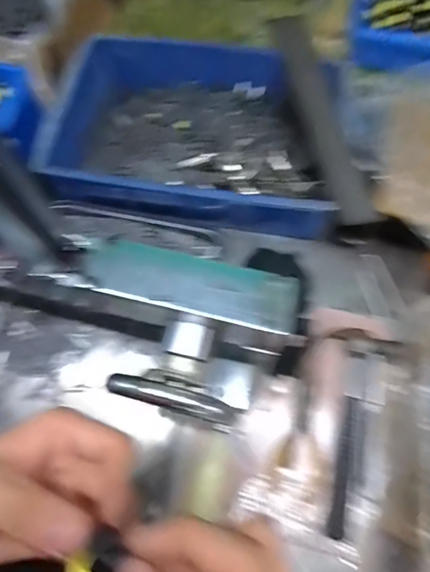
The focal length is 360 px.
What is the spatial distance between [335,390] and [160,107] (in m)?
0.436

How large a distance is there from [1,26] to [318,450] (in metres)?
0.753

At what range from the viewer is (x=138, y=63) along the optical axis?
500 millimetres

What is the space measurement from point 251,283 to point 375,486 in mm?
254

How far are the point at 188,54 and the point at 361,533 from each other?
60.3 cm

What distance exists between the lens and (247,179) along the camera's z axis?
16.70 inches

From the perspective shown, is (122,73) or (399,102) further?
(122,73)

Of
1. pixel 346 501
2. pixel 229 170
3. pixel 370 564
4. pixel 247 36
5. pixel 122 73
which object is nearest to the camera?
pixel 370 564

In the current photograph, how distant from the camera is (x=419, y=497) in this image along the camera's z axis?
12.50 inches

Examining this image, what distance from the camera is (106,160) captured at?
0.502 meters

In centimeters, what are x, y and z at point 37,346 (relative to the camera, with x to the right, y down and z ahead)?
(-20.8, 7.1, 42.0)

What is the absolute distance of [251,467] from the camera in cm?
38.0

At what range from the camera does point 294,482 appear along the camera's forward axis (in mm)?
367

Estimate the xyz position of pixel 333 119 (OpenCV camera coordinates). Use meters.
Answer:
(0.144, -0.202, 0.436)

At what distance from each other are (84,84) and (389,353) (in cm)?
51.0

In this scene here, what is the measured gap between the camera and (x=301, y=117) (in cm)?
46.0

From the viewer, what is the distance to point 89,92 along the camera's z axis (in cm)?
49.1

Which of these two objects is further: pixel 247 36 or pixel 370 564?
pixel 247 36

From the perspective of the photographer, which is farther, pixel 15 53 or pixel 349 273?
pixel 15 53

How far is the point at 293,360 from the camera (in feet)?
1.338

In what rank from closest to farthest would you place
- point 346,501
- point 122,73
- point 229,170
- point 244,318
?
point 244,318 → point 346,501 → point 229,170 → point 122,73

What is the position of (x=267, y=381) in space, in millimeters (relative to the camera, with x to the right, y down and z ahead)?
(60, 108, 405)

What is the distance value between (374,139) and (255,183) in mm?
149
